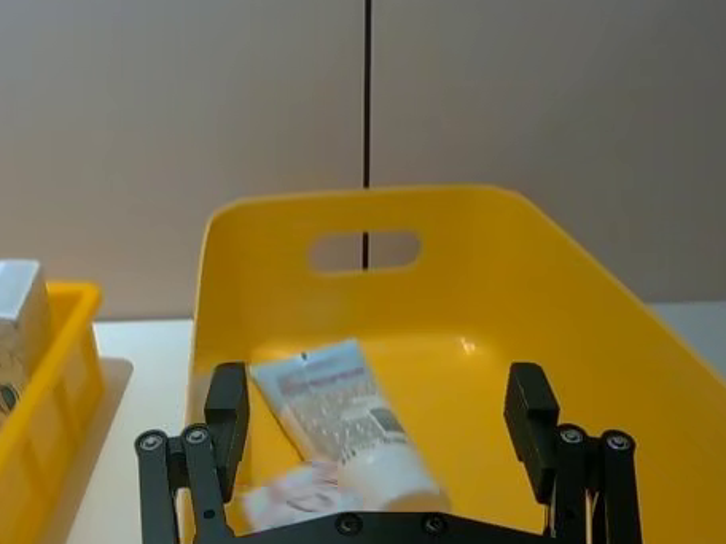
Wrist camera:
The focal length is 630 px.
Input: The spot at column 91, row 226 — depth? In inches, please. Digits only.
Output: 17.6
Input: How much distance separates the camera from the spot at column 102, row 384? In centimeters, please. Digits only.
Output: 40.9
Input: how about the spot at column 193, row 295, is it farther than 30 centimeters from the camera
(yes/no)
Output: Yes
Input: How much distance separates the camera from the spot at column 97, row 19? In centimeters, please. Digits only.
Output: 37.8
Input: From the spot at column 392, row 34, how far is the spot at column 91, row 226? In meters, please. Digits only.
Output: 0.252
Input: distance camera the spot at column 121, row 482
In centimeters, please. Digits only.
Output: 34.5
